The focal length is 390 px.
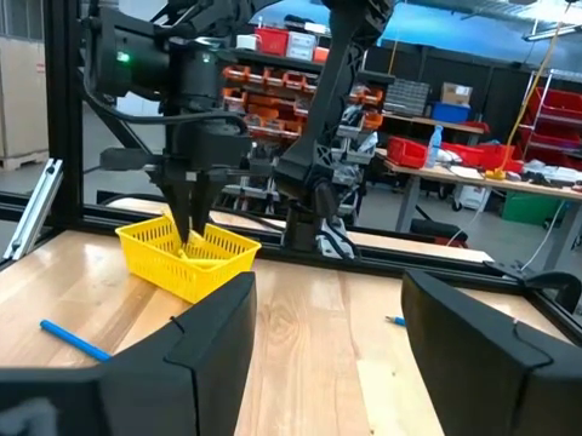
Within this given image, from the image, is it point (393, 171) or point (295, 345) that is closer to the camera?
point (295, 345)

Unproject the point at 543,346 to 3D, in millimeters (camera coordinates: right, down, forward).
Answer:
(41, 21, 63)

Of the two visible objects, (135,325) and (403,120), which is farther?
(403,120)

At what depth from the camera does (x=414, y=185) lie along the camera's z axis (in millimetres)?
2531

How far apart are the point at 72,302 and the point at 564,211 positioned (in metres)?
3.31

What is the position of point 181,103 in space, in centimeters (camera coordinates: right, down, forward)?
(-11.2, -11.7, 39.8)

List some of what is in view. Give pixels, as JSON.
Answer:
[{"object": "yellow basket", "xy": [188, 262]}]

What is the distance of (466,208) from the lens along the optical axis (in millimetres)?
4760

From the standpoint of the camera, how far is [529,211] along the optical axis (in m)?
4.19

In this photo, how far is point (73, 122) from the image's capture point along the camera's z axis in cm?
54.4

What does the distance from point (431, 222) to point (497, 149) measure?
0.68 metres

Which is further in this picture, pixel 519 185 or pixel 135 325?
pixel 519 185

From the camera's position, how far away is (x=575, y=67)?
4510 mm

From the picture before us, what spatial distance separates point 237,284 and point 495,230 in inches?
169.89

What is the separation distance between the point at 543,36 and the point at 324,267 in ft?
17.30

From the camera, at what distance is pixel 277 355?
1.293 feet

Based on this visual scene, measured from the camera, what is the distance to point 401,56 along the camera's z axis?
14.317ft

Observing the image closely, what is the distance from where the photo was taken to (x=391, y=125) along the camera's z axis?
12.334ft
